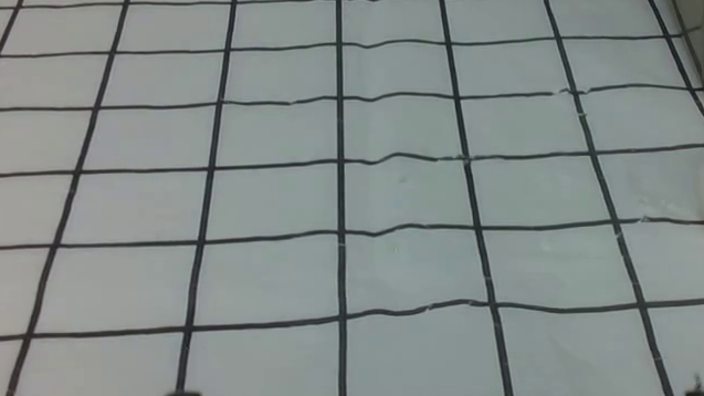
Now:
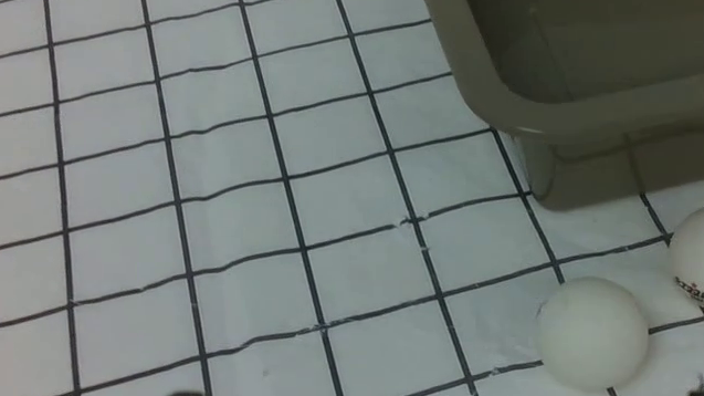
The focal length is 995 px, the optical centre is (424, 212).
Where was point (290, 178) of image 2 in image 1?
[452, 44]
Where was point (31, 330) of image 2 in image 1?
[178, 114]
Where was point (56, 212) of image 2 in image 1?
[222, 37]
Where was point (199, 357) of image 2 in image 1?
[336, 161]
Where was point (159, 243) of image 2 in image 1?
[315, 74]
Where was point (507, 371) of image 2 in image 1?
[657, 221]
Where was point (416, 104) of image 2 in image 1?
[589, 8]
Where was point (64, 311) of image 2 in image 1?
[213, 106]
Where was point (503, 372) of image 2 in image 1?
[653, 221]
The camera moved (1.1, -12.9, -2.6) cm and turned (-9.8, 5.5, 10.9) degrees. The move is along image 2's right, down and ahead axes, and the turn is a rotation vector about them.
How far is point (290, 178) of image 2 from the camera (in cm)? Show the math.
Same point in image 1: (452, 44)
Lens distortion: small
With the camera's turn undone = (452, 44) rotated by (9.8, -5.5, -10.9) degrees = (305, -131)
Parallax in y = -131 - 178 = -309 px
Pixels from centre = -131 - 212 = -343 px
Depth = (focal length · move down - pixels from centre · move ahead) / parallax = (995 · (-12.9) - (-343) · (-2.6)) / (-309) = (-12835.5 - 891.8) / (-309) = -13727.3 / (-309) = 44.4 cm
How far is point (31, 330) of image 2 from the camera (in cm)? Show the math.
Same point in image 1: (178, 114)
Lens distortion: small
With the camera's turn undone = (178, 114) rotated by (9.8, -5.5, -10.9) degrees = (34, -6)
Parallax in y = -6 - 330 = -336 px
Pixels from centre = -6 - 212 = -218 px
Depth = (focal length · move down - pixels from centre · move ahead) / parallax = (995 · (-12.9) - (-218) · (-2.6)) / (-336) = (-12835.5 - 566.8) / (-336) = -13402.3 / (-336) = 39.9 cm
